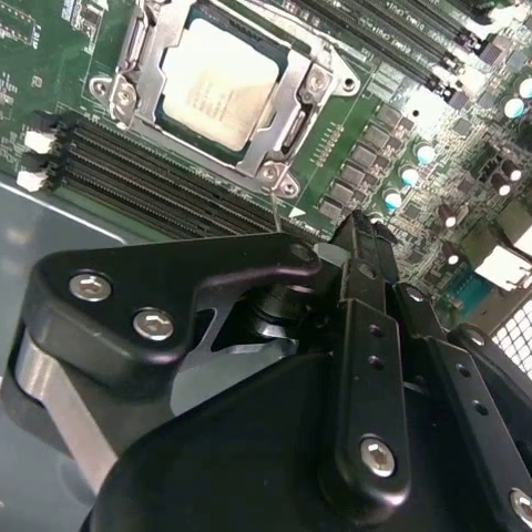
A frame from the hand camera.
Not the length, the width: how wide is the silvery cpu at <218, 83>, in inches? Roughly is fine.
2 in wide.

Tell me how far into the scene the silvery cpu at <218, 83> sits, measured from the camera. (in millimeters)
182 mm or so.

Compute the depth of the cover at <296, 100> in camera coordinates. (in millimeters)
It's 187 mm away.

